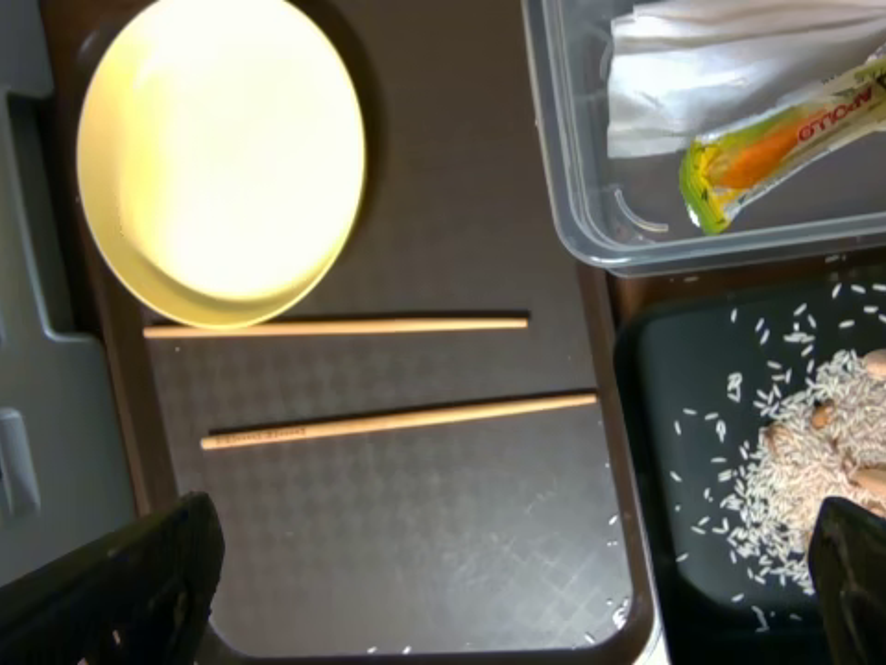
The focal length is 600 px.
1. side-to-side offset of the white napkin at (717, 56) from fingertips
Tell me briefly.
Close to 8.9 centimetres to the right.
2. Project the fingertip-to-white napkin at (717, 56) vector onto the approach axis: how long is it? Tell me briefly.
Around 21.2 centimetres to go.
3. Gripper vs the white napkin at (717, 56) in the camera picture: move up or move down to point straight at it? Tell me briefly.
The gripper should go up.
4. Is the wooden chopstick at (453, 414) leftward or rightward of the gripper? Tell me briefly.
From what I can see, left.
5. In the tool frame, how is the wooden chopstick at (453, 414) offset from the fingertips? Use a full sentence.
Go 3.1 centimetres to the left, 10.4 centimetres down and 20.3 centimetres forward.
